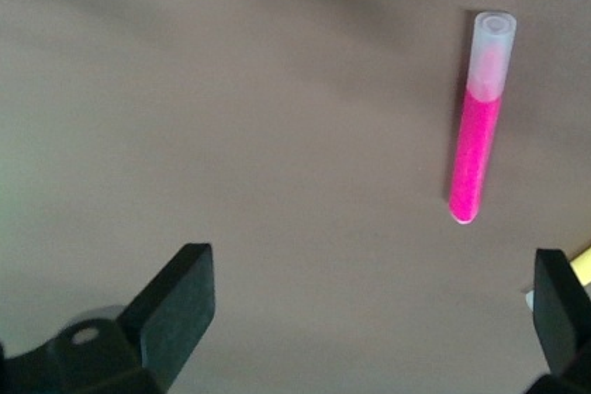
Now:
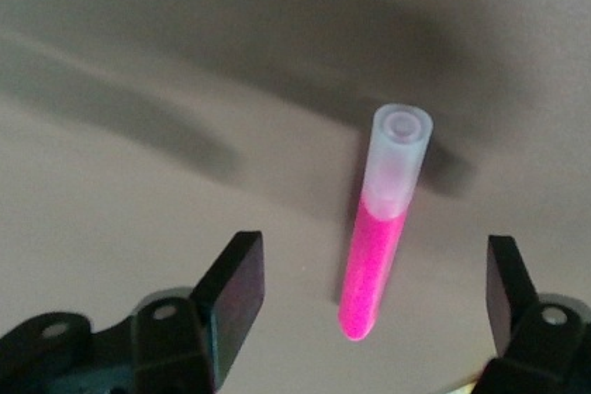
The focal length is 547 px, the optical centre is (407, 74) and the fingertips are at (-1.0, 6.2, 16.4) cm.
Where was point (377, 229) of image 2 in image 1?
[480, 110]
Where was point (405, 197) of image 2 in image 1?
[501, 81]
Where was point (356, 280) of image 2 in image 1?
[465, 162]
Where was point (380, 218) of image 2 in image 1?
[482, 101]
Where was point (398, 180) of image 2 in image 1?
[495, 67]
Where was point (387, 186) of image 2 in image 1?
[487, 72]
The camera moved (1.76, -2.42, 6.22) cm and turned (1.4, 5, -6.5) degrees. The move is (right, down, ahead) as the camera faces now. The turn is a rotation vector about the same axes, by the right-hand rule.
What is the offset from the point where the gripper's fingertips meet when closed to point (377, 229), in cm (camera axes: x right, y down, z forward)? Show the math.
Match in image 1: (480, 110)
Lens distortion: small
With the camera's turn undone = (480, 110) rotated by (-1.4, -5, 6.5) degrees = (427, 128)
Disparity in y = 128 − 229 = -101 px
Pixels from centre = 128 − 74 = 54 px
Depth = (focal length × move down − pixels from centre × move ahead) / disparity = (547 × (-2.42) − 54 × 6.22) / (-101) = (-1323.74 − 335.88) / (-101) = -1659.62 / (-101) = 16.4 cm
Right of the camera = (x − centre x) × depth / focal length = (377 − 407) × 16.4 / 547 = -0.9 cm
Down from the camera = (y − centre y) × depth / focal length = (229 − 74) × 16.4 / 547 = 4.6 cm
From the fingertips = (right, down, depth) − fingertips = (-0.9, 4.6, 16.4) − (-1.0, 6.2, 16.4) = (0.1, -1.6, 0.0) cm
Is that point where the fingertips would close? maybe
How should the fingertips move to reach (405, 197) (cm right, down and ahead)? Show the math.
Match in image 1: (501, 81)
Lens distortion: small
With the camera's turn undone = (501, 81) rotated by (-1.4, -5, 6.5) degrees = (450, 102)
Disparity in y = 102 − 197 = -95 px
Pixels from centre = 102 − 74 = 28 px
Depth = (focal length × move down − pixels from centre × move ahead) / disparity = (547 × (-2.42) − 28 × 6.22) / (-95) = (-1323.74 − 174.16) / (-95) = -1497.9 / (-95) = 15.8 cm
Right of the camera = (x − centre x) × depth / focal length = (405 − 407) × 15.8 / 547 = -0.1 cm
Down from the camera = (y − centre y) × depth / focal length = (197 − 74) × 15.8 / 547 = 3.6 cm
From the fingertips = (right, down, depth) − fingertips = (-0.1, 3.6, 15.8) − (-1.0, 6.2, 16.4) = (0.9, -2.6, -0.6) cm
Is that point where the fingertips would close? no
